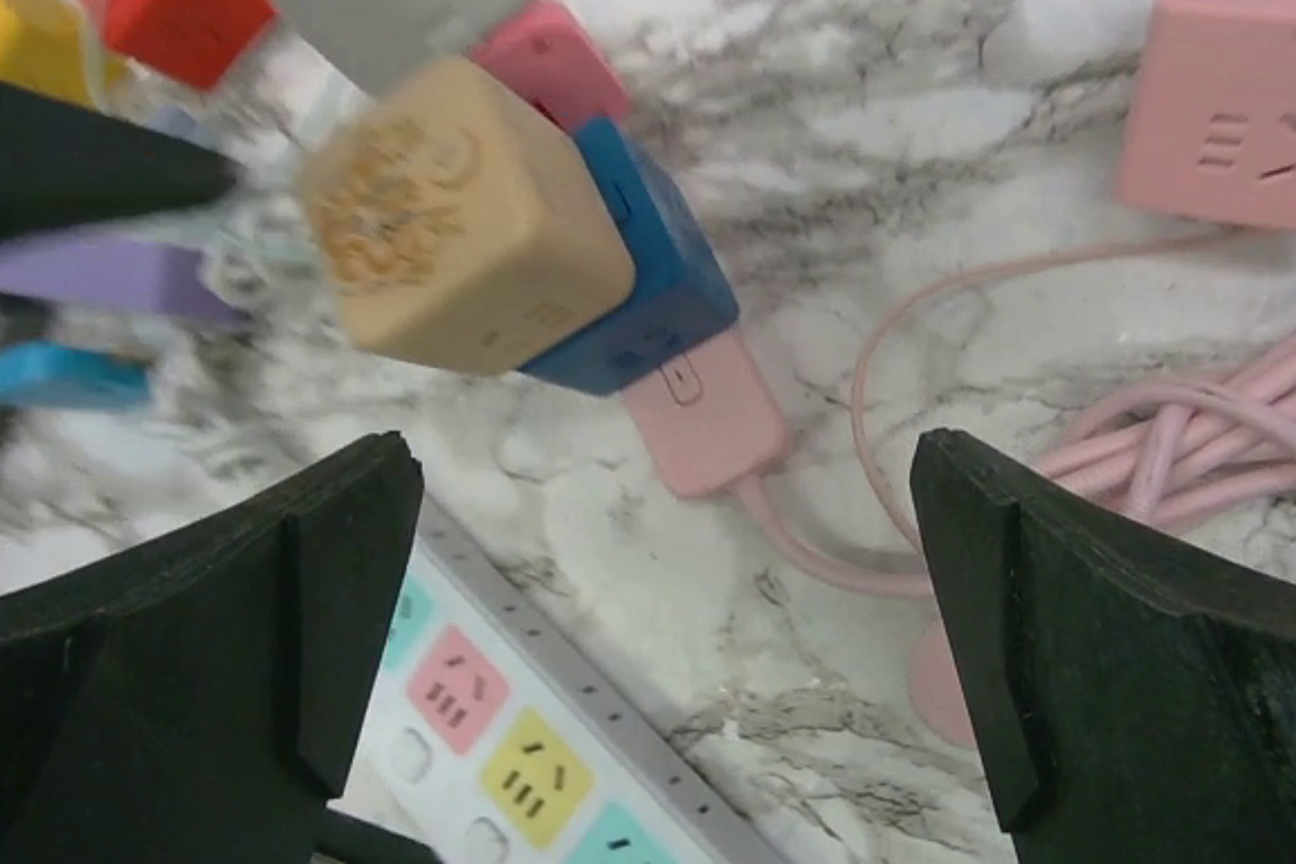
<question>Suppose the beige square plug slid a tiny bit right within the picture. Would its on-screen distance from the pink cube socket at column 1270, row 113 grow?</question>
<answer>no</answer>
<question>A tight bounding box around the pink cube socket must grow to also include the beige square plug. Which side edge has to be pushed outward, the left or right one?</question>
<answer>left</answer>
